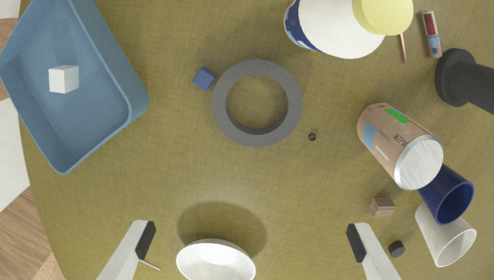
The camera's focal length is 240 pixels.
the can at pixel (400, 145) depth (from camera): 8.1 inches
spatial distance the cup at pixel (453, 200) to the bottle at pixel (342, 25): 12.8 inches
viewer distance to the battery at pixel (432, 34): 9.5 inches
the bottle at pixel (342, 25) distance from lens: 4.8 inches
